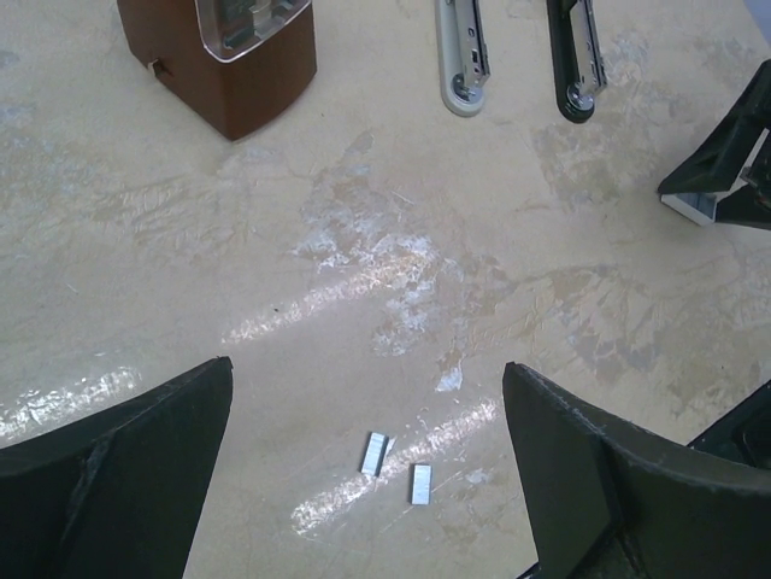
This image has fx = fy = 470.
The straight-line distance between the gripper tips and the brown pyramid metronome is 21.7 cm.
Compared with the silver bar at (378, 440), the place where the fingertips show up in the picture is higher.
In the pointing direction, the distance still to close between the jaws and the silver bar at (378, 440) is 5.4 cm.
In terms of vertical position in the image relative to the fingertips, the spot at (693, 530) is further down.
